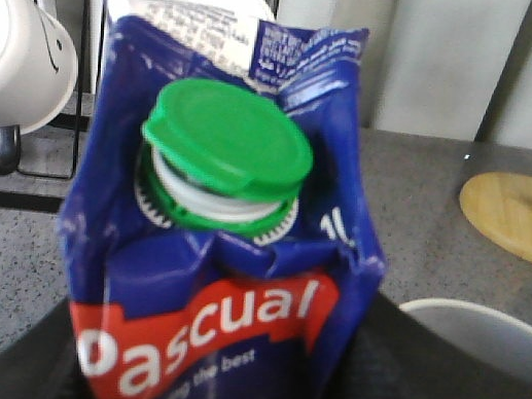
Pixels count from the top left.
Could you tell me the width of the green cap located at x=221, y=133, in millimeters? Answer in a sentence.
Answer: A gripper closing on the green cap located at x=221, y=133 needs an opening of about 24 mm.
